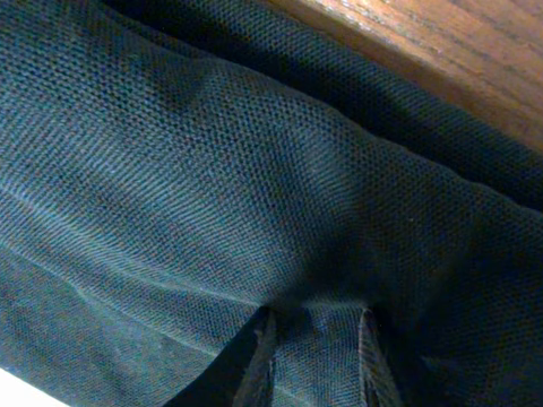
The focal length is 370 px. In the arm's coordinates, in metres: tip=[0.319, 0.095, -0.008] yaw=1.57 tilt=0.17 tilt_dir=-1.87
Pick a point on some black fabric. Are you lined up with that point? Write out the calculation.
Black fabric: at (195, 190)
Going straight down, the gripper lands at: (318, 336)
Offset right in the picture ≈ -0.025 m
Offset up in the picture ≈ 0.041 m
Picture right, in the arm's axes = (cos(yaw), sin(yaw)) = (cos(1.57), sin(1.57)) = (0.001, 1.000)
Picture up, in the arm's axes = (-sin(yaw), cos(yaw)) = (-1.000, 0.001)
Move = offset right × picture right + offset up × picture up = -0.025 × (0.001, 1.000) + 0.041 × (-1.000, 0.001) = (-0.041, -0.025) m
Target = tip + move = (0.319, 0.095) + (-0.041, -0.025) = (0.278, 0.070) m
Distance to move = √((-0.041)² + (-0.025)²) = 0.048 m
Lined up (within 0.02 m)? 0.048 ≥ 0.02, so no
